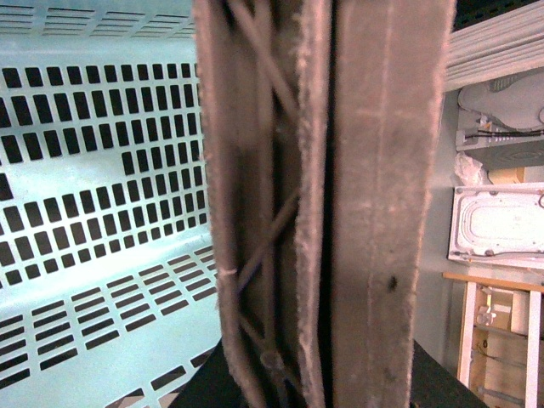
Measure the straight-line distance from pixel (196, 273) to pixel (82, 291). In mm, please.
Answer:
102
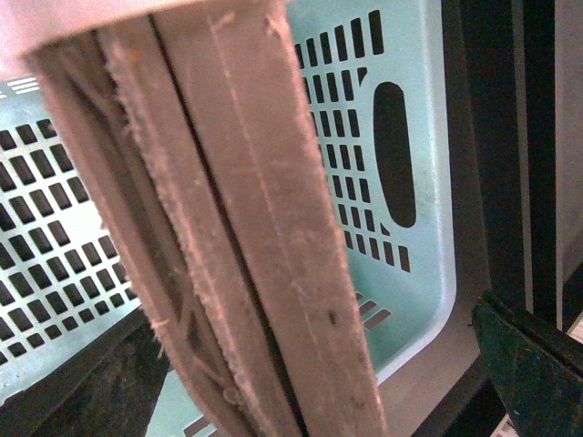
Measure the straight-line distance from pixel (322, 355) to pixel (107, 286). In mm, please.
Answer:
301
